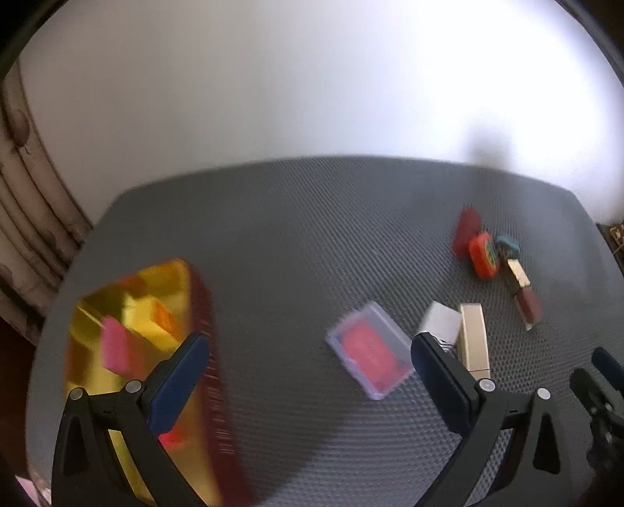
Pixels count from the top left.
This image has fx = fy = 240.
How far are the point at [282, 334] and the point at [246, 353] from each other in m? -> 0.038
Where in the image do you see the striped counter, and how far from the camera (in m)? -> can't see any striped counter
